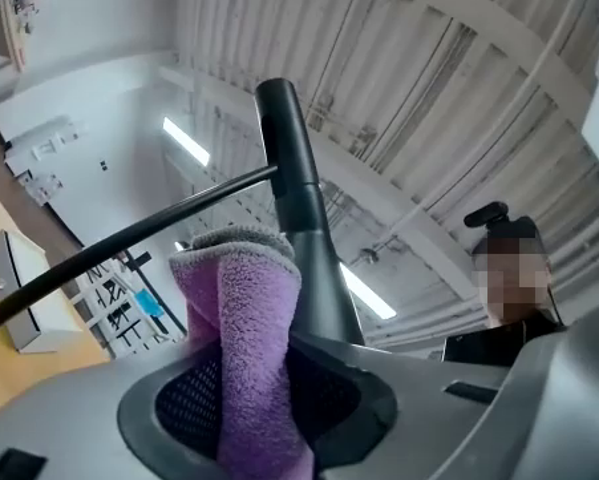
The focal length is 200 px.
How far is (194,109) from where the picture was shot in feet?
8.32

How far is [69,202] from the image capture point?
6.722ft

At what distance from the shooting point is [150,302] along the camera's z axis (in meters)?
1.72

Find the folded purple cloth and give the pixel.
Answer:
[250, 357]

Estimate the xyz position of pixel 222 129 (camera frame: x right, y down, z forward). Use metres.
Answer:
(-1.081, -1.634, 2.543)

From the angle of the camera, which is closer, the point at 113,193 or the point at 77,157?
the point at 77,157

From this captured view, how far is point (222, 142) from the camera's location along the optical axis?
8.940 feet

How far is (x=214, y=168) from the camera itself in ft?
10.44

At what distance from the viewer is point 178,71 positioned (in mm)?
1977

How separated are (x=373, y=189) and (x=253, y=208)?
212.0cm

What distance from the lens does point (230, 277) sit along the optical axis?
83 millimetres

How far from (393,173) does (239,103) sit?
1.76 m

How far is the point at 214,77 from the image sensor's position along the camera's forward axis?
2.05 m

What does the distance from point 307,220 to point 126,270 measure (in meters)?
2.83

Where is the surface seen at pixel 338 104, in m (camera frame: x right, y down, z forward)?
(0.406, -1.253, 1.676)

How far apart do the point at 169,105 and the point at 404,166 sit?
3.81m

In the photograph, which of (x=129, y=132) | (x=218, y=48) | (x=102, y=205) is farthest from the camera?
(x=102, y=205)
